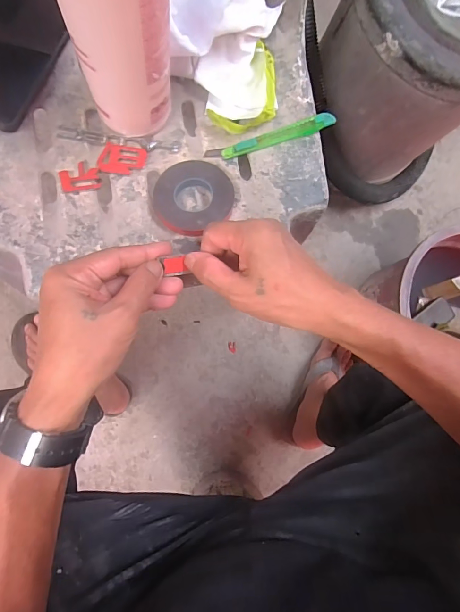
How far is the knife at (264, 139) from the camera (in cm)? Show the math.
Opposite edges: (206, 158), (333, 115)
True span across the view ≈ 14.6 cm
Span in the image = sqrt((333 - 206)^2 + (158 - 115)^2) = 134 px
Focal length ≈ 360 px
Distance = focal length * true span / span in the image = 360 * 14.6 / 134 = 39.2 cm
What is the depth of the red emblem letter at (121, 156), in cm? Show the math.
Opposite edges: (98, 156), (145, 165)
True span across the view ≈ 5.0 cm
Span in the image = sqrt((145 - 98)^2 + (165 - 156)^2) = 48 px
Distance = focal length * true span / span in the image = 360 * 5.0 / 48 = 37.5 cm
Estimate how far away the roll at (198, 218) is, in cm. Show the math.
Opposite edges: (151, 198), (234, 198)
True span across the view ≈ 8.5 cm
Span in the image = 234 - 151 = 83 px
Distance = focal length * true span / span in the image = 360 * 8.5 / 83 = 36.9 cm
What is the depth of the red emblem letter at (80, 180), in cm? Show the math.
Opposite edges: (58, 177), (100, 177)
True span across the view ≈ 4.3 cm
Span in the image = 100 - 58 = 42 px
Distance = focal length * true span / span in the image = 360 * 4.3 / 42 = 36.9 cm
